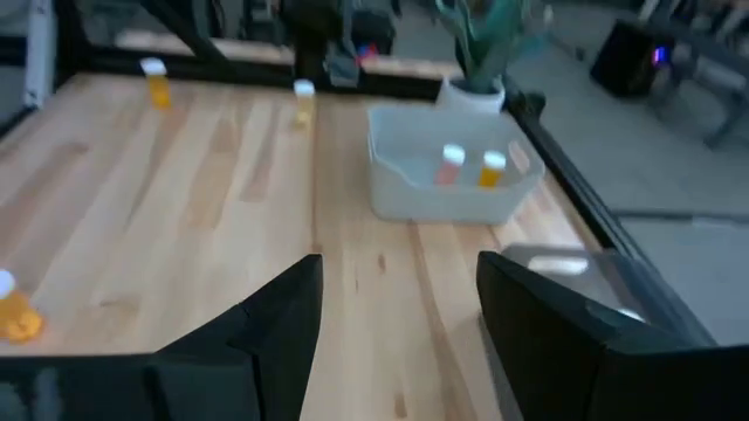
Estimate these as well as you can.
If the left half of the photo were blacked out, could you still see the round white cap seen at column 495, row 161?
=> yes
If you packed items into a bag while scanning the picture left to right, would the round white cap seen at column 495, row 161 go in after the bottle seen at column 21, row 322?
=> yes
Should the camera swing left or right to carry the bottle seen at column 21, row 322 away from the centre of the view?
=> right
